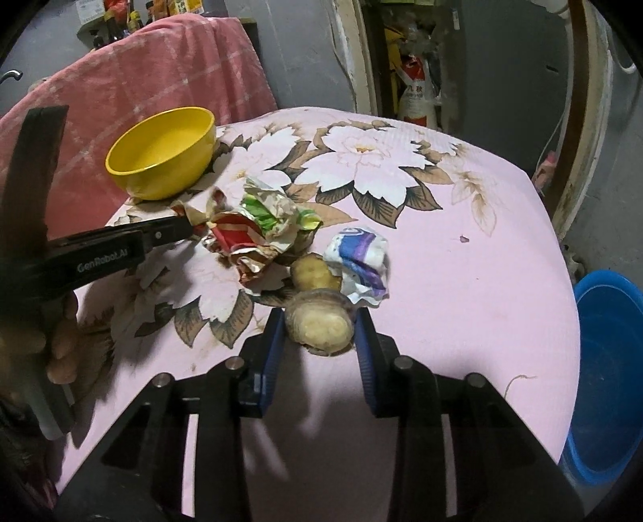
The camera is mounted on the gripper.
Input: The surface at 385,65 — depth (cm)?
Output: about 101.5 cm
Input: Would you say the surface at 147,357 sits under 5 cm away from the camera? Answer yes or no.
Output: no
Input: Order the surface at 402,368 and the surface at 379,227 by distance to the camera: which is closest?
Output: the surface at 402,368
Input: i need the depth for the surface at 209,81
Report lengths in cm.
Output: about 33.2 cm
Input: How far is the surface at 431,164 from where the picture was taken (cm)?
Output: about 17.4 cm
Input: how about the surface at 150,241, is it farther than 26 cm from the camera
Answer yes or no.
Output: no
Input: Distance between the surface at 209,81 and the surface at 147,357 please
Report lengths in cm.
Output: about 44.2 cm
